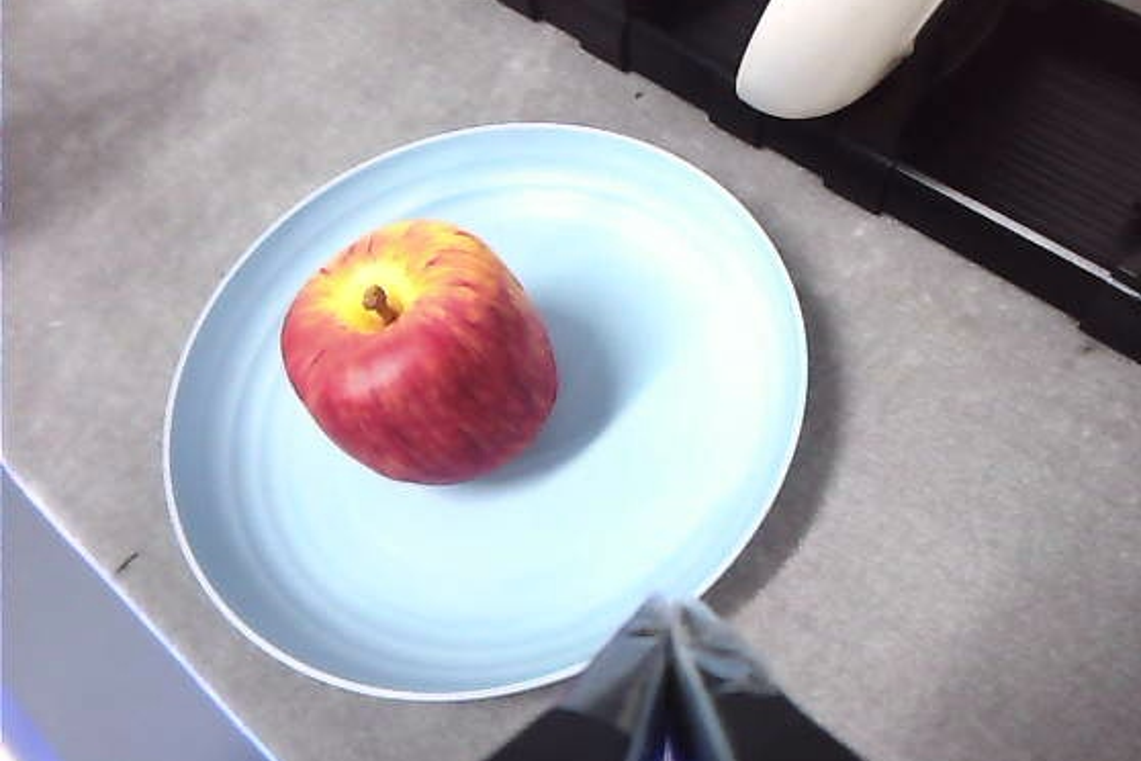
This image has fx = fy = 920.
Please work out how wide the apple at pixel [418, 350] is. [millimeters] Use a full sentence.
The breadth of the apple at pixel [418, 350] is about 67 millimetres.
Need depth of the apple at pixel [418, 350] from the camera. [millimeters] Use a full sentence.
The apple at pixel [418, 350] has a depth from the camera of 238 millimetres.
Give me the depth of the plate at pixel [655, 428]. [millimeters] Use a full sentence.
Relative to the camera, the plate at pixel [655, 428] sits at a depth of 297 millimetres.
